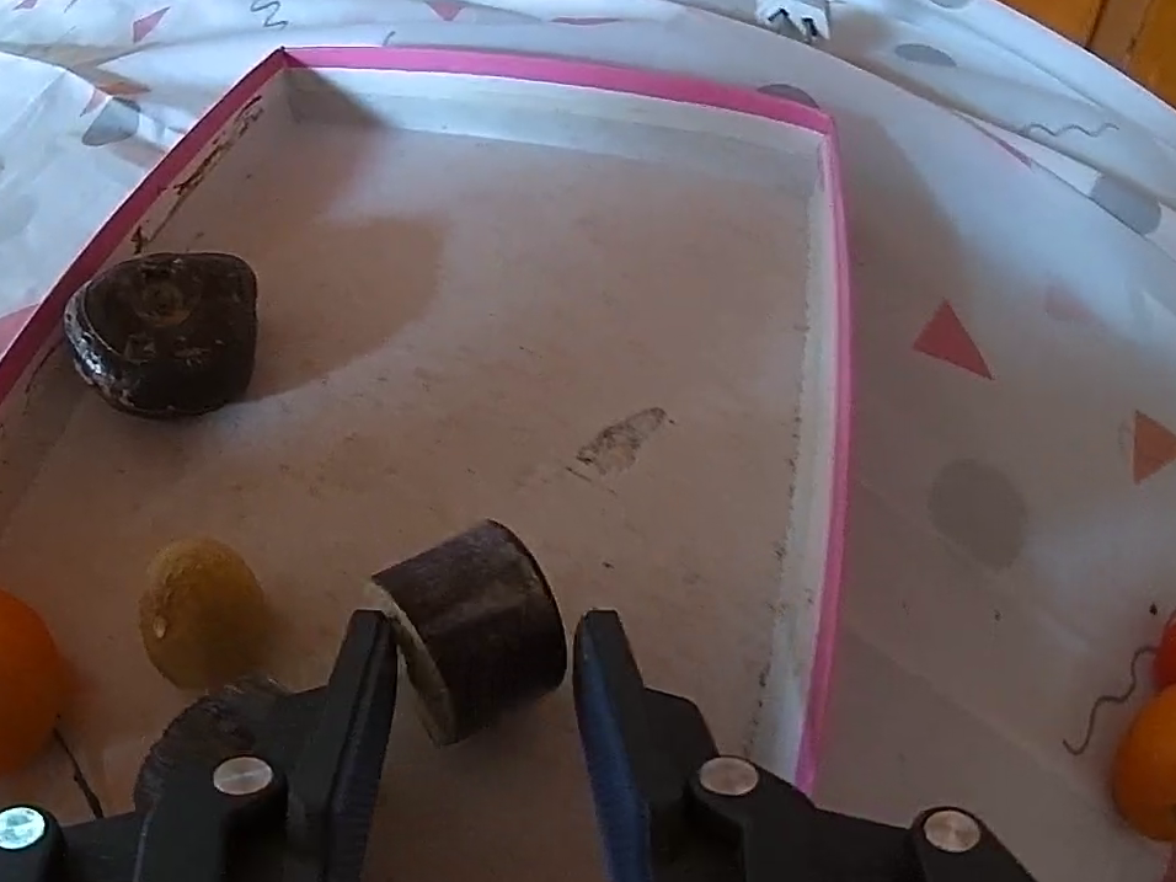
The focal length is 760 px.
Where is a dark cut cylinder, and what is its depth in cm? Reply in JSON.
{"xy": [482, 631], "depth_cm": 11.4}
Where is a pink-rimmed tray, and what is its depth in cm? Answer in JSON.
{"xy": [839, 336], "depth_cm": 14.8}
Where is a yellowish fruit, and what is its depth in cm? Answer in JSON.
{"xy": [202, 613], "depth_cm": 12.7}
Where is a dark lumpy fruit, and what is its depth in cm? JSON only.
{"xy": [165, 338], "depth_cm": 16.2}
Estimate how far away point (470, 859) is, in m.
0.120
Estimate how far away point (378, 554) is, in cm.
15.6
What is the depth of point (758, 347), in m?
0.179
